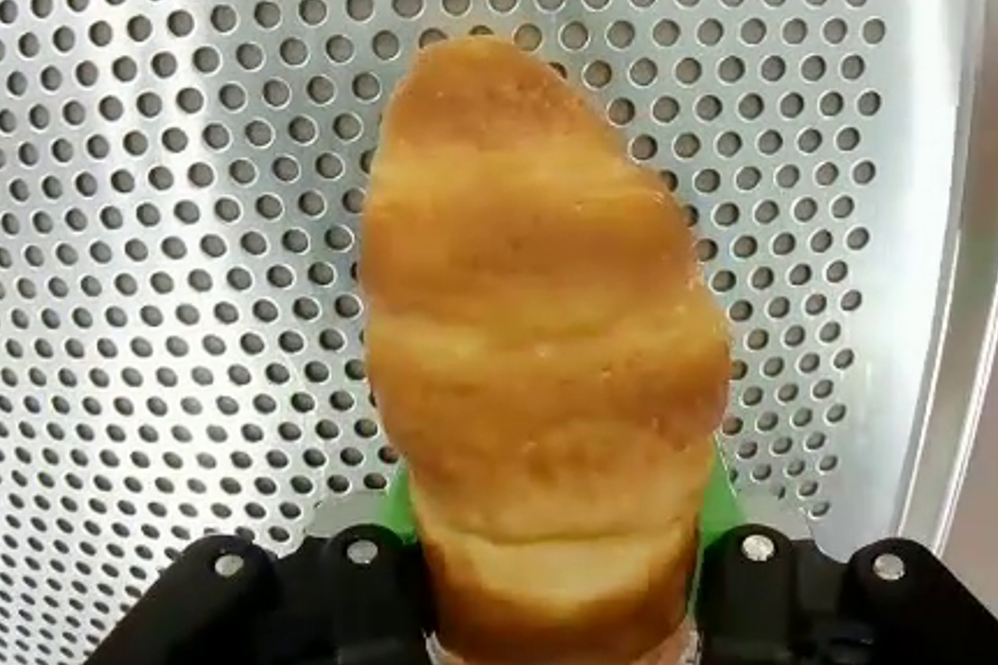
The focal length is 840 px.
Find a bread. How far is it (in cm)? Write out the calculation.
Location: (547, 353)
Edges: (376, 395), (727, 373)
Apparent span = sqrt((727 - 376)^2 + (395 - 373)^2) = 352 px
Physical span: about 4.5 cm
Depth = focal length * physical span / apparent span = 840 * 4.5 / 352 = 10.7 cm
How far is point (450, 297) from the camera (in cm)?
10.0
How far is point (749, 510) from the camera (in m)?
0.114
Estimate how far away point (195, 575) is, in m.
0.091
